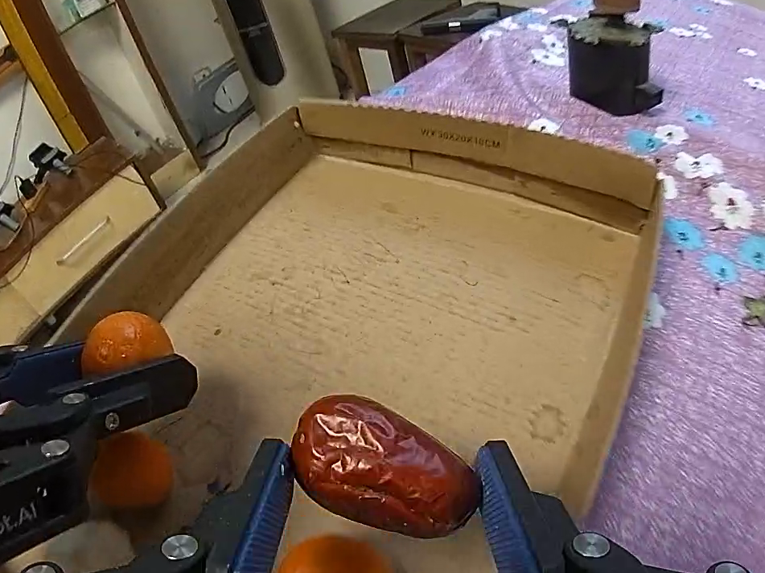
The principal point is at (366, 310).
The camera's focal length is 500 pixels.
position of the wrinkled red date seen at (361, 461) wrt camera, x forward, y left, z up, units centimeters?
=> (10.9, 0.4, -3.1)
